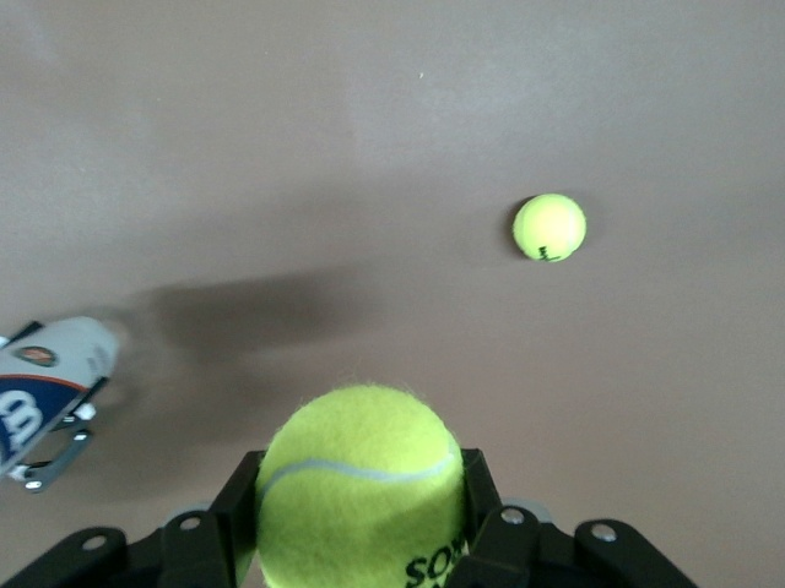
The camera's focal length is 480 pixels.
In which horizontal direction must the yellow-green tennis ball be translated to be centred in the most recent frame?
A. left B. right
A. left
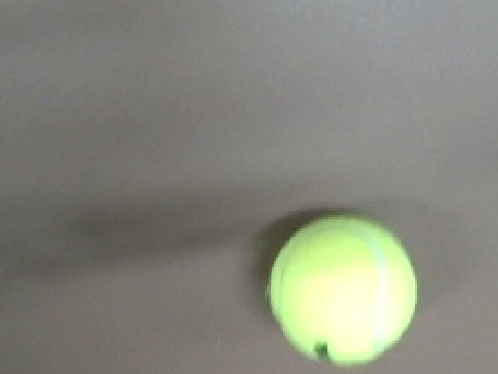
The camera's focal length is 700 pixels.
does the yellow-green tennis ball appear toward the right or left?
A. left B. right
B. right
